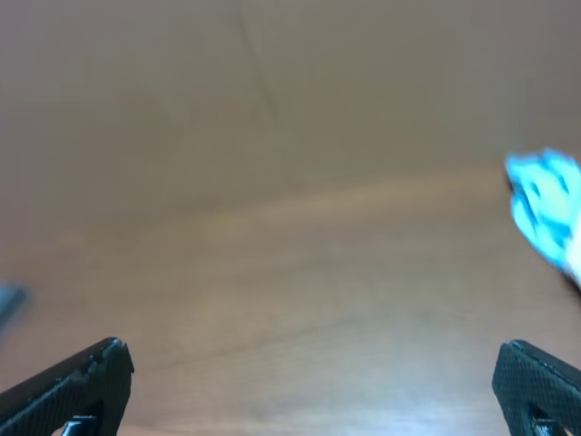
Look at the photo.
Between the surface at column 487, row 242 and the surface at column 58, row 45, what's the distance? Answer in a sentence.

I get 24.5 inches.

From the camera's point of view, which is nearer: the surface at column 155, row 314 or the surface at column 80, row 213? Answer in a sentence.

I'd say the surface at column 155, row 314.

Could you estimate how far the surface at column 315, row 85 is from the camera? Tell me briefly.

21.8 inches.

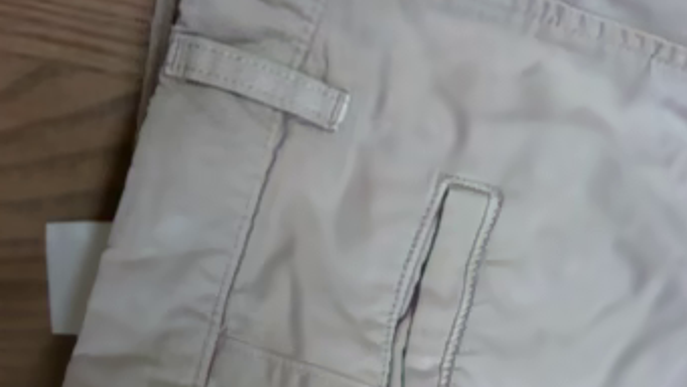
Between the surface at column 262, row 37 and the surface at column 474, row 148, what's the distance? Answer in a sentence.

I get 2.9 inches.

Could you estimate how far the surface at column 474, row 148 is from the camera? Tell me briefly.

8.3 inches.

